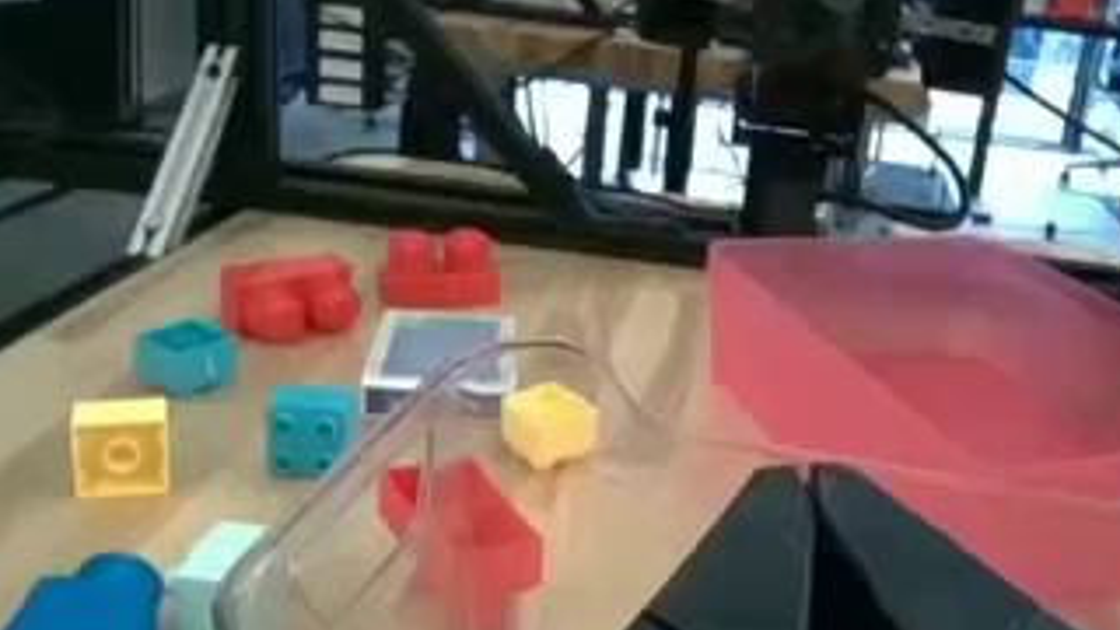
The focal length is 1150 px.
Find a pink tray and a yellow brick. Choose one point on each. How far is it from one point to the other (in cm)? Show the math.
Pink tray: at (915, 355), depth ≈ 66.6 cm
Yellow brick: at (120, 428), depth ≈ 41.9 cm
Offset across the image ≈ 33.6 cm
Depth offset = 66.6 - 41.9 = 24.7 cm
Straight-line distance = sqrt(offset across the image^2 + depth offset^2) = sqrt(33.6^2 + 24.7^2) = 41.7 cm
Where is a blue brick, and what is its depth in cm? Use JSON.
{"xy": [183, 355], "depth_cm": 50.0}
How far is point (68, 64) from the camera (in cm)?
91.2
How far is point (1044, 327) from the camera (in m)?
0.634
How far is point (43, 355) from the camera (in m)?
0.528
